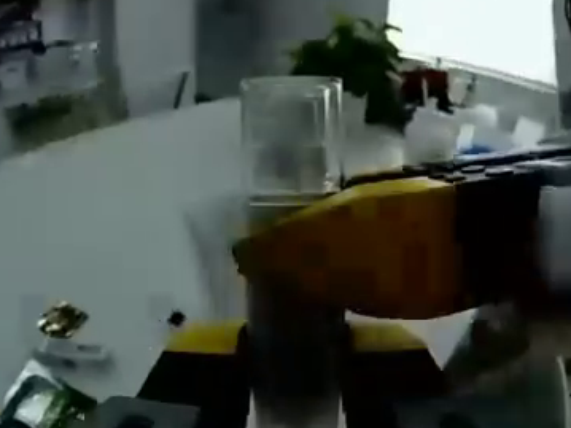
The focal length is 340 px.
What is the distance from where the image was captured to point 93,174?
0.757 m

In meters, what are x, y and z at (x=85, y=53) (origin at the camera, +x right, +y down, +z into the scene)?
(-3.017, -2.314, 3.968)

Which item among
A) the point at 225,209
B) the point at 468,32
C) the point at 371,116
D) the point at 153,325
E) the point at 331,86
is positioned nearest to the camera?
the point at 331,86

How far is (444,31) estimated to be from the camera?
188.6 centimetres

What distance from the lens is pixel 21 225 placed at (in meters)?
0.548

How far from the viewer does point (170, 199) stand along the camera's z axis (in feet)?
2.187

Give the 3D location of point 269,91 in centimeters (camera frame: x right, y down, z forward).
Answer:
(-0.4, -3.1, 8.1)

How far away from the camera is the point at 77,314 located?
0.394 metres

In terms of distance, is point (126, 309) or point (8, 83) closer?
point (126, 309)

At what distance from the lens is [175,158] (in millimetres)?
846

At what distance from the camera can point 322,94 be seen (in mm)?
81

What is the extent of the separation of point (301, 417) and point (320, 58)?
3.349 feet

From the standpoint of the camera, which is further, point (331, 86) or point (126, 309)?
point (126, 309)

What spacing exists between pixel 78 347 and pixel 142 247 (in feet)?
0.779

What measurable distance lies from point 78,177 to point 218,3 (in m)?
3.056

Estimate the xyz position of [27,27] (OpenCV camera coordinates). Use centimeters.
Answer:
(-361.2, -245.2, 310.9)

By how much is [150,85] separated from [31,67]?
208.4 centimetres

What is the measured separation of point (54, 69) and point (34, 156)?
226.0 cm

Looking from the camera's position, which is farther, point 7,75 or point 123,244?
point 7,75

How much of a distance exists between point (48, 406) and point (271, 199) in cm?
39.3

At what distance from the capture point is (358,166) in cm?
82.2

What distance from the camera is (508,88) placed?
169.1 centimetres

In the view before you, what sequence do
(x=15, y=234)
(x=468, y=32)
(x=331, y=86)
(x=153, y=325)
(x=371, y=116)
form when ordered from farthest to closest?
(x=468, y=32) > (x=371, y=116) > (x=15, y=234) > (x=153, y=325) > (x=331, y=86)
